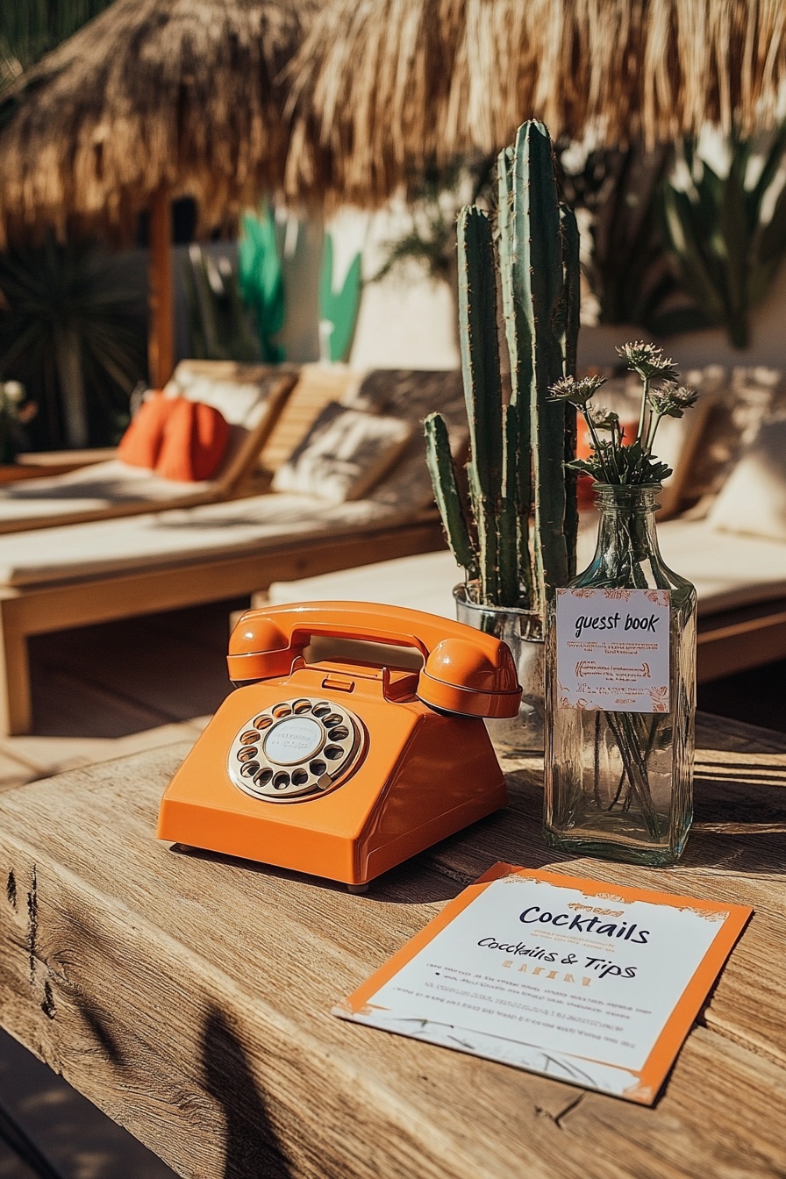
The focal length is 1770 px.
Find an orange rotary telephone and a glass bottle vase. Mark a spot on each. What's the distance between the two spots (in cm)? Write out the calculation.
Orange rotary telephone: at (344, 743), depth ≈ 96.0 cm
Glass bottle vase: at (615, 746), depth ≈ 93.7 cm
Difference across the image ≈ 14.5 cm
Depth difference = 96.0 − 93.7 = 2.3 cm
Distance = √(difference across the image² + depth difference²) = √(14.5² + 2.3²) = 14.7 cm
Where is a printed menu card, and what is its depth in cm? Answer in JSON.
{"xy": [556, 976], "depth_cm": 82.9}
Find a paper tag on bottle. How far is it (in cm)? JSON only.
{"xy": [613, 650], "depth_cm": 92.1}
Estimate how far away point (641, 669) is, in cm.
91.7
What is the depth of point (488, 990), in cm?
81.9
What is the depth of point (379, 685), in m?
1.02
